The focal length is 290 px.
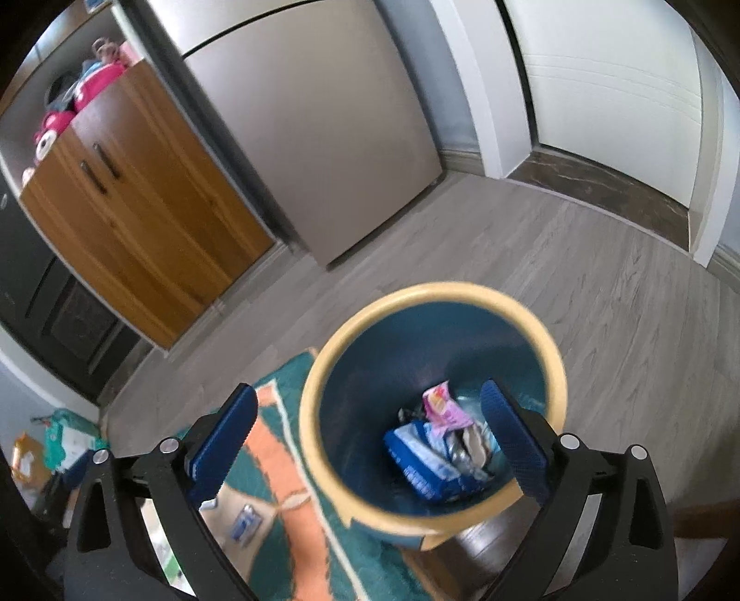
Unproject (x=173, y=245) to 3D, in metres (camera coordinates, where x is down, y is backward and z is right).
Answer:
(-0.193, -0.736, -0.630)

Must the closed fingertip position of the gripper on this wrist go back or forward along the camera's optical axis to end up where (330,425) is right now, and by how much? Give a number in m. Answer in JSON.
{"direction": "forward", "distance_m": 0.167}

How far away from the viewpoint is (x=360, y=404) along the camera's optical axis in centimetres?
36.4

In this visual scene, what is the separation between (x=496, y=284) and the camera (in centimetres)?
60.7

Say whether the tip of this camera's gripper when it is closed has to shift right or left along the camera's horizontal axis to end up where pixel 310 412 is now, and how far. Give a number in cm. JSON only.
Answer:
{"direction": "left", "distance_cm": 6.4}

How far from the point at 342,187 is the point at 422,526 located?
2.540ft

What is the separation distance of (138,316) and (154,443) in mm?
466

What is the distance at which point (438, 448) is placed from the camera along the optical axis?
0.37m

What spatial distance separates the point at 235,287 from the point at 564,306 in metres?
1.00

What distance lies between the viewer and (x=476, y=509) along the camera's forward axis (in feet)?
0.54

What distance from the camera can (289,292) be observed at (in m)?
0.89

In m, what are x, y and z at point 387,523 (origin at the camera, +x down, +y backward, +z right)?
(0.176, -0.181, 0.014)

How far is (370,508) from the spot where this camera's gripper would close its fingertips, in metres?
0.15

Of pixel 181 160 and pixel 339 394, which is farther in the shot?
pixel 181 160

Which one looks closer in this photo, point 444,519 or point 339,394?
point 444,519

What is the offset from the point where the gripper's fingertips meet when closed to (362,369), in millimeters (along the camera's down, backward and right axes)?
(44, -225, -11)

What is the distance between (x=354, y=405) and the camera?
1.156 feet

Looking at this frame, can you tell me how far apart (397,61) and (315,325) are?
842 millimetres

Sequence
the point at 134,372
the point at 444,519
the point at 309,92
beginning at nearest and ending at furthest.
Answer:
the point at 444,519
the point at 309,92
the point at 134,372

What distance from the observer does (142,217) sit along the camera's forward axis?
2.072 ft

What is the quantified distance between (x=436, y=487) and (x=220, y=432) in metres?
0.32

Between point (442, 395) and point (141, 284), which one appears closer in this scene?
point (442, 395)

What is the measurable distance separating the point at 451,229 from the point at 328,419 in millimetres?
654

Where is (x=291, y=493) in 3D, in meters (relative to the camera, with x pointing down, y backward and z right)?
(0.206, -0.255, -0.087)

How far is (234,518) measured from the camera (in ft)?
0.83

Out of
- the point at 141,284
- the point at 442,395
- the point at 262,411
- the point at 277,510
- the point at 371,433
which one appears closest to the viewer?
the point at 277,510

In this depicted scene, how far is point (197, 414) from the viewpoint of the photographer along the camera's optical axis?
724 mm
